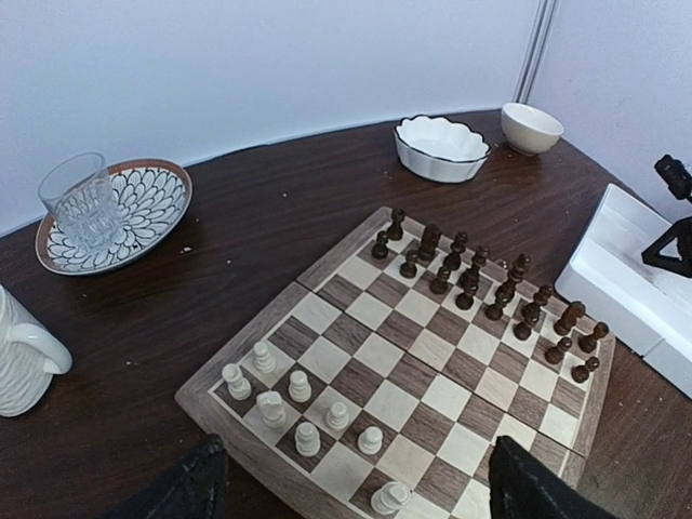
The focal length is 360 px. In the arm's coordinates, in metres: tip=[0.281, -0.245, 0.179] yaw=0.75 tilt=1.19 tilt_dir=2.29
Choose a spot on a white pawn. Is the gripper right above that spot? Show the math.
White pawn: pixel (239, 384)
Spot straight below the gripper: (343, 511)
Offset right in the image ≈ -0.074 m
Offset up in the image ≈ 0.078 m
Image right, in the arm's axes = (cos(yaw), sin(yaw)) = (cos(0.75), sin(0.75)) = (0.732, 0.682)
Image up, in the arm's axes = (-sin(yaw), cos(yaw)) = (-0.682, 0.732)
Move = offset right · image right + offset up · image up = -0.074 · (0.732, 0.682) + 0.078 · (-0.682, 0.732) = (-0.107, 0.007) m
Target = tip + move = (0.281, -0.245) + (-0.107, 0.007) = (0.174, -0.238) m
Distance to move = √((-0.107)² + 0.007²) = 0.107 m
Lined up (within 0.02 m)? 0.107 ≥ 0.02, so no
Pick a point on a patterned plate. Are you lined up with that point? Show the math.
Patterned plate: pixel (152, 188)
Spot straight below the gripper: (343, 511)
Offset right in the image ≈ -0.257 m
Offset up in the image ≈ 0.335 m
Image right, in the arm's axes = (cos(yaw), sin(yaw)) = (cos(0.75), sin(0.75)) = (0.732, 0.682)
Image up, in the arm's axes = (-sin(yaw), cos(yaw)) = (-0.682, 0.732)
Move = offset right · image right + offset up · image up = -0.257 · (0.732, 0.682) + 0.335 · (-0.682, 0.732) = (-0.417, 0.070) m
Target = tip + move = (0.281, -0.245) + (-0.417, 0.070) = (-0.136, -0.175) m
Distance to move = √((-0.417)² + 0.070²) = 0.423 m
Lined up (within 0.02 m)? 0.423 ≥ 0.02, so no
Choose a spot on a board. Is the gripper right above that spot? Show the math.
Board: pixel (422, 368)
Spot straight below the gripper: (343, 511)
Offset right in the image ≈ 0.058 m
Offset up in the image ≈ 0.107 m
Image right, in the arm's axes = (cos(yaw), sin(yaw)) = (cos(0.75), sin(0.75)) = (0.732, 0.682)
Image up, in the arm's axes = (-sin(yaw), cos(yaw)) = (-0.682, 0.732)
Move = offset right · image right + offset up · image up = 0.058 · (0.732, 0.682) + 0.107 · (-0.682, 0.732) = (-0.031, 0.118) m
Target = tip + move = (0.281, -0.245) + (-0.031, 0.118) = (0.250, -0.127) m
Distance to move = √((-0.031)² + 0.118²) = 0.122 m
Lined up (within 0.02 m)? 0.122 ≥ 0.02, so no
